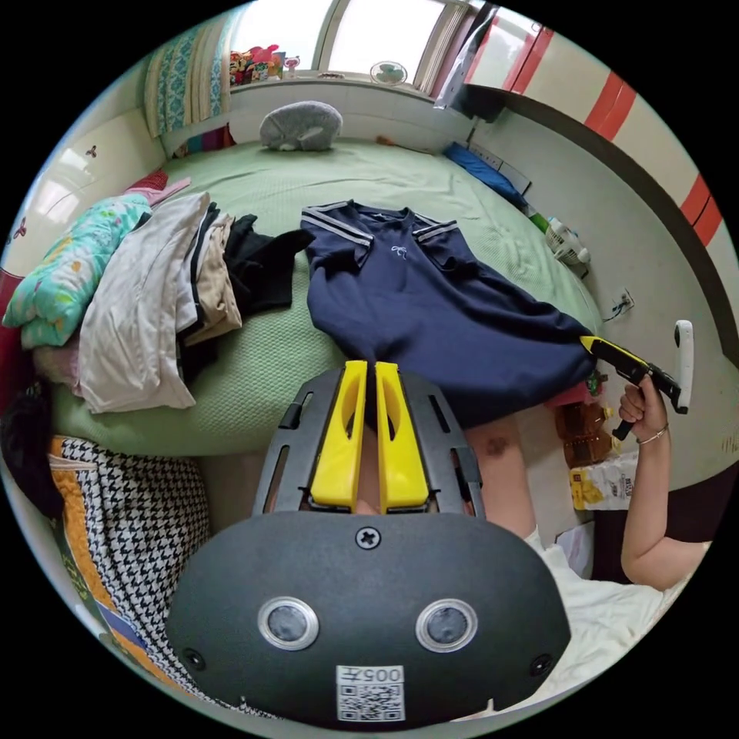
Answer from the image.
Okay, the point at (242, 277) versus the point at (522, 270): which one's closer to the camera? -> The point at (242, 277)
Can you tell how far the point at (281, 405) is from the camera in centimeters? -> Approx. 35 cm
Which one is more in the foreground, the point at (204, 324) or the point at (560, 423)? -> The point at (204, 324)
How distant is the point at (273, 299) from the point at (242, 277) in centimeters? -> Approx. 7 cm
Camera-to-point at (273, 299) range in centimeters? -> Approx. 38 cm
